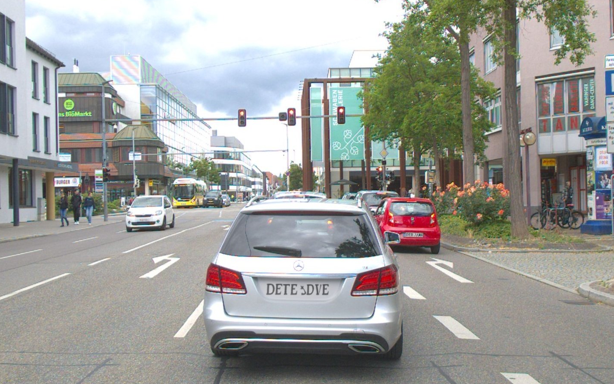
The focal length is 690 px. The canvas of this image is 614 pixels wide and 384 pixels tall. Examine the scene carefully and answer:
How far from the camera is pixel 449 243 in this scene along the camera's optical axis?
20813mm

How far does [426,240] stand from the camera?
18577mm

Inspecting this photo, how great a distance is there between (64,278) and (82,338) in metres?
5.48

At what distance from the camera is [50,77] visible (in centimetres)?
4724

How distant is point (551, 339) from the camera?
7.52m

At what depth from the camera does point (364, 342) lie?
5.57 m

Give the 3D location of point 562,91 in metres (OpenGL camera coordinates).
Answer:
(13.53, 5.08, -36.75)

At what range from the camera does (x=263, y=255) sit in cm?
586

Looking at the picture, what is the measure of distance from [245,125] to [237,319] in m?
37.6

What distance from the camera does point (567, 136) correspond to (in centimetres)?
3647

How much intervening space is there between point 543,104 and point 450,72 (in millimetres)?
8362

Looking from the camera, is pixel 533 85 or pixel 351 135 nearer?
pixel 533 85

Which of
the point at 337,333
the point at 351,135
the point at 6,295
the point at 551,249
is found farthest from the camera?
the point at 351,135

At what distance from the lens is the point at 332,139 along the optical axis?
73.2m

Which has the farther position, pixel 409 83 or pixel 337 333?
pixel 409 83

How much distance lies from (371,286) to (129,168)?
7723cm

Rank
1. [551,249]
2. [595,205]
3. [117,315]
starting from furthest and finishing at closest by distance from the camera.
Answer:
[595,205] > [551,249] > [117,315]

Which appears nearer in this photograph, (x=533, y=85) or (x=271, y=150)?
(x=533, y=85)

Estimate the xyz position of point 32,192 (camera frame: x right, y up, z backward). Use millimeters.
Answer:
(-17511, -39, -44273)

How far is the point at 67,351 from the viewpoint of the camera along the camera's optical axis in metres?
6.73

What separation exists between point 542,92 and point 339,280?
3461cm

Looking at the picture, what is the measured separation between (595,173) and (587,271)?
1247cm

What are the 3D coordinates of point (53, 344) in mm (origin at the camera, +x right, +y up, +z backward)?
(-2588, -1482, -7073)
